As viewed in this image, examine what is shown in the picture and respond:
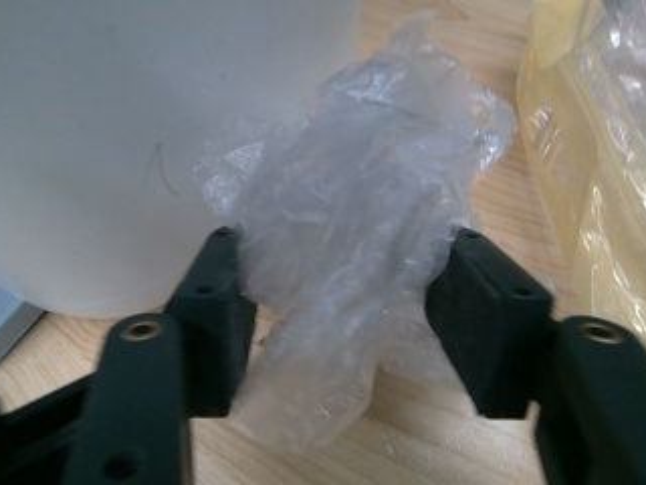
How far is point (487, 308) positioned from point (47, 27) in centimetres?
8.5

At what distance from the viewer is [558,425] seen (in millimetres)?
68

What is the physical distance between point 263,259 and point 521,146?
0.145m

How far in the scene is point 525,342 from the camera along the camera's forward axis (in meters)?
0.073

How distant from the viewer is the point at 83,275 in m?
0.118

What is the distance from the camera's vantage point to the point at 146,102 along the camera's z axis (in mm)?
90

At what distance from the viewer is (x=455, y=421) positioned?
13.3cm

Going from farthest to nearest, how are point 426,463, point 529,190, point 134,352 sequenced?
point 529,190
point 426,463
point 134,352

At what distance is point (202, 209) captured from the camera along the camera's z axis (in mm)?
125

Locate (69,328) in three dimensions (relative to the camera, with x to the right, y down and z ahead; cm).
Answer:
(-8.9, 3.0, 15.1)

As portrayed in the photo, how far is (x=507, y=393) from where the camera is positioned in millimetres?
77

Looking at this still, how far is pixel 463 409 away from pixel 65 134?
12.8cm

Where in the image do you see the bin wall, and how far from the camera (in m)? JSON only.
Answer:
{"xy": [81, 130], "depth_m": 0.084}

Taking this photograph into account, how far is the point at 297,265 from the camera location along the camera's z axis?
0.090m

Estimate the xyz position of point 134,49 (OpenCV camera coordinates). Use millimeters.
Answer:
(-35, -36, 81)

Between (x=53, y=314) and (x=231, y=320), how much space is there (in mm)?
114

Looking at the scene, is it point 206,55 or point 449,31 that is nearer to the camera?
point 206,55

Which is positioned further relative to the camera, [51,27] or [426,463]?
[426,463]
